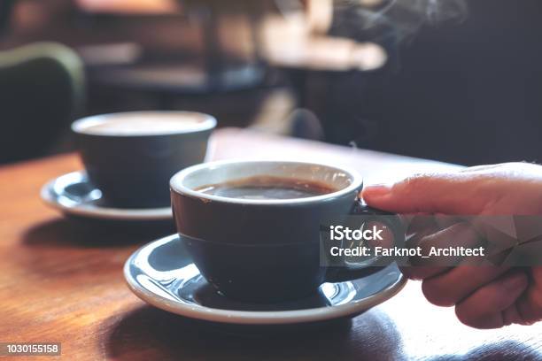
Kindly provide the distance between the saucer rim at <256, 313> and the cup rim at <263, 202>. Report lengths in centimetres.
5.8 centimetres
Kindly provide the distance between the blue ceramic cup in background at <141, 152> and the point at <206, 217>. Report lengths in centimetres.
20.6 centimetres
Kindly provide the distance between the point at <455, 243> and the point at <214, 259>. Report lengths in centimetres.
12.8 centimetres
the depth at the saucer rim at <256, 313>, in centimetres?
52.1 centimetres
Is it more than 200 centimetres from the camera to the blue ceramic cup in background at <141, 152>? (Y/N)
N
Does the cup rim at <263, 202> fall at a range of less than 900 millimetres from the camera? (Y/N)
Y
